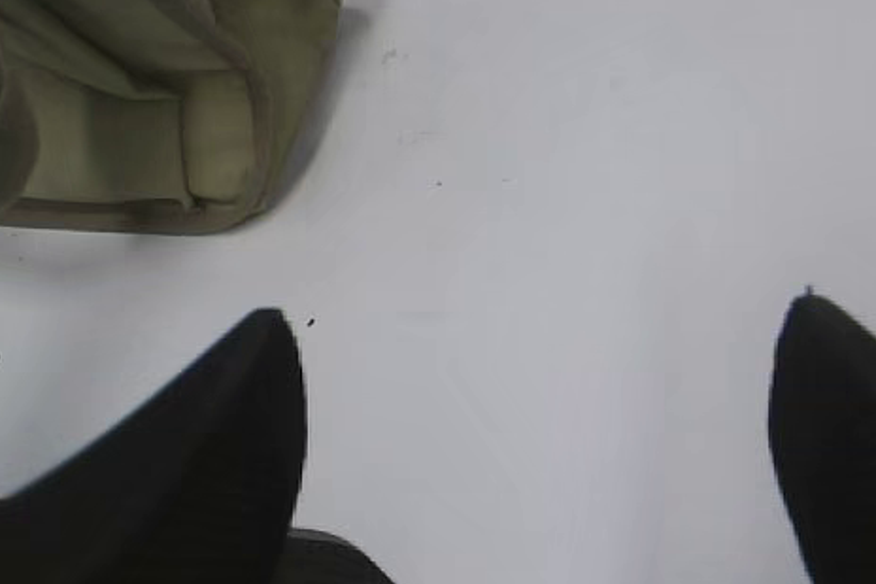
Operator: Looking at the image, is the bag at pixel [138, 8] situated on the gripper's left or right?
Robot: left
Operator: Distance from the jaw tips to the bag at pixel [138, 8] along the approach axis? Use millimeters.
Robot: about 228 millimeters
